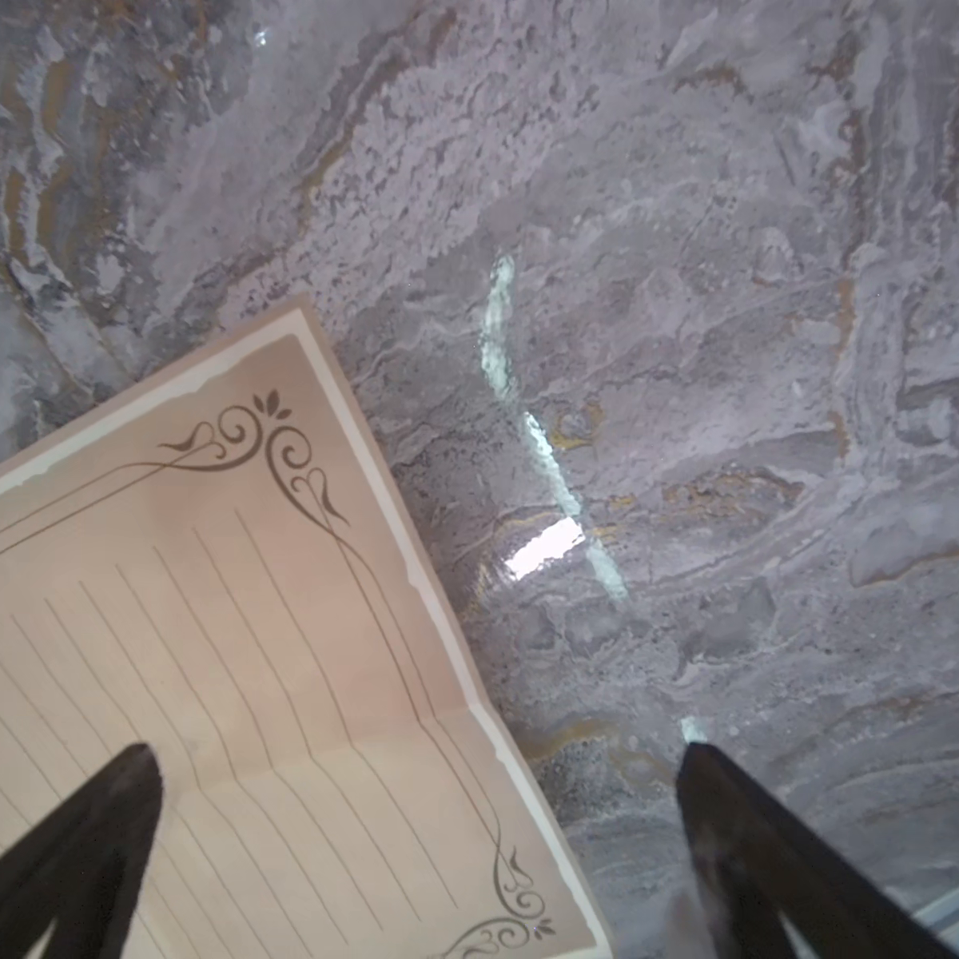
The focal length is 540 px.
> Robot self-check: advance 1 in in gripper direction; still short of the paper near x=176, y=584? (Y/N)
Y
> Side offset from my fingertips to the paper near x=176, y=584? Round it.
Left by 6 cm
